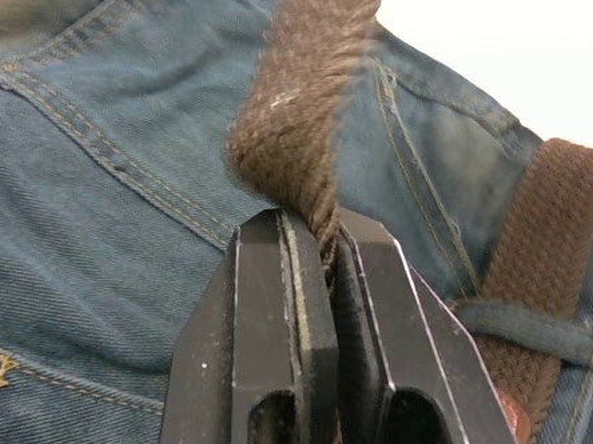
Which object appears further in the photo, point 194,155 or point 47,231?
point 194,155

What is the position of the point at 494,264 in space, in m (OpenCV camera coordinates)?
(0.071, 0.015, 0.192)

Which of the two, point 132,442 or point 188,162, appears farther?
point 188,162

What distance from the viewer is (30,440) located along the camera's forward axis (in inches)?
5.56

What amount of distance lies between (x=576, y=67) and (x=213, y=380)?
33.4cm

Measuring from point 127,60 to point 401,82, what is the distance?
0.430ft

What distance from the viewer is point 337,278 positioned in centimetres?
7.6

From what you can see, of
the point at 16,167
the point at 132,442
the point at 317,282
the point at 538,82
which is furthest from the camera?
the point at 538,82

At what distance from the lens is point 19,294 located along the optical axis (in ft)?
0.528

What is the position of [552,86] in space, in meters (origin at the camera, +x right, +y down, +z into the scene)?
(0.147, -0.078, 0.301)

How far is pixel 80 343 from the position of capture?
0.521ft

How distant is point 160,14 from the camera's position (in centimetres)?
23.9

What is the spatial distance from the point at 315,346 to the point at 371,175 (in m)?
0.169

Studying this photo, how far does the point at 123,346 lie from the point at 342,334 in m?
0.111

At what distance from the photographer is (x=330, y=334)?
0.209 feet

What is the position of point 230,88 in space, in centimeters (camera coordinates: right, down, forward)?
(-3.0, -6.0, 23.3)

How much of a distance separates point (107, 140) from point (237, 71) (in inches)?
2.82

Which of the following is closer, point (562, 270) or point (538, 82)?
point (562, 270)

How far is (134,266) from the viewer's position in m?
0.178

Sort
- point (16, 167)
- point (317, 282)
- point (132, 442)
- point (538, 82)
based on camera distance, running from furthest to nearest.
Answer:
1. point (538, 82)
2. point (16, 167)
3. point (132, 442)
4. point (317, 282)

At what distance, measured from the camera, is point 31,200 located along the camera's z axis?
6.88 inches

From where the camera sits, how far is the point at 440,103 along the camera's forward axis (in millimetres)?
257

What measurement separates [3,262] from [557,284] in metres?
0.179
